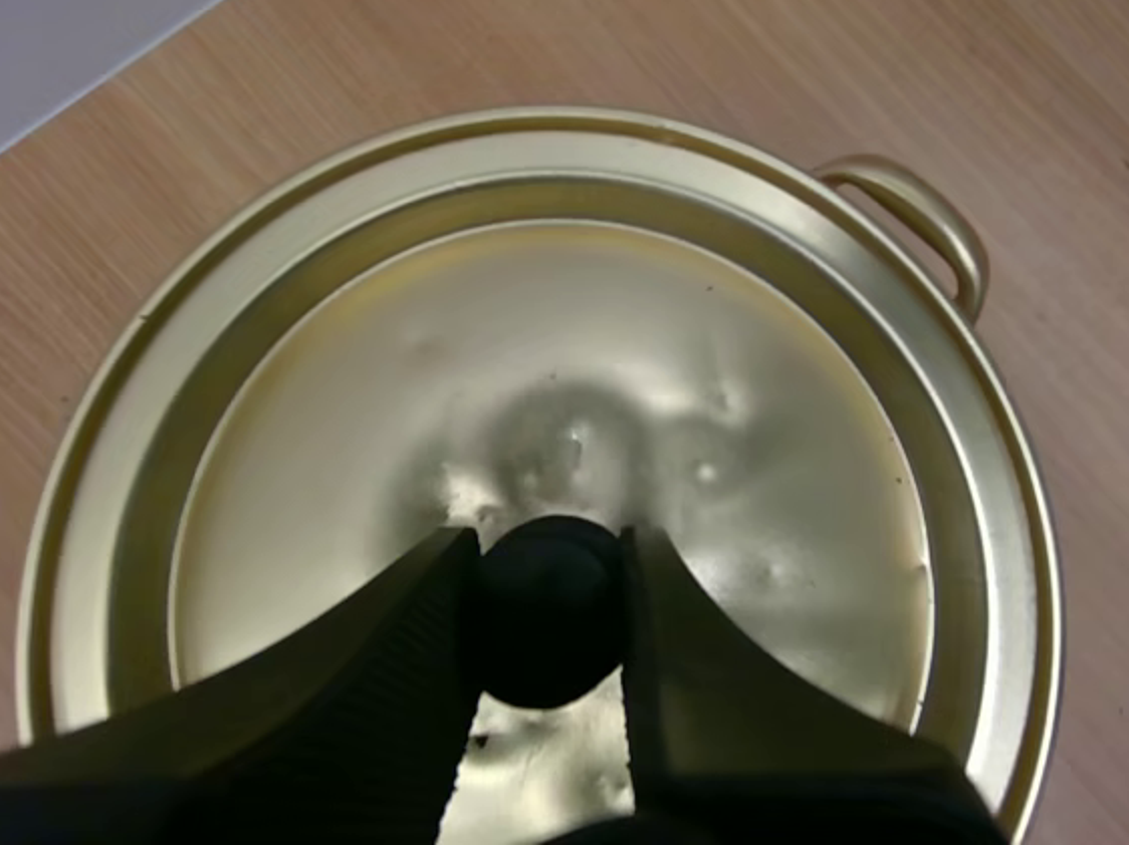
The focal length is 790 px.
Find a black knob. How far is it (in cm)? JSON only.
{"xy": [553, 609], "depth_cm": 11.2}
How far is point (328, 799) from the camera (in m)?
0.071
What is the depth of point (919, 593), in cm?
14.1
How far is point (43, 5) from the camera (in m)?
0.269
